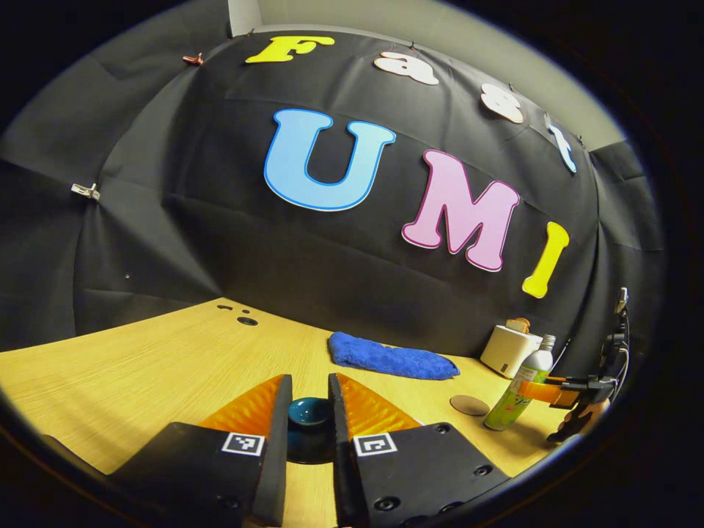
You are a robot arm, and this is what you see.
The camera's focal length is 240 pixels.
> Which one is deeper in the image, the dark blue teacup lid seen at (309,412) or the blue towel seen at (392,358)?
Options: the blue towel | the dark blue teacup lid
the blue towel
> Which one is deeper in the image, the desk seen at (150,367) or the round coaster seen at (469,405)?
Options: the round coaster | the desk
the round coaster
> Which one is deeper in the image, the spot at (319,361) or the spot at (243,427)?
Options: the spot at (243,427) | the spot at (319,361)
the spot at (319,361)
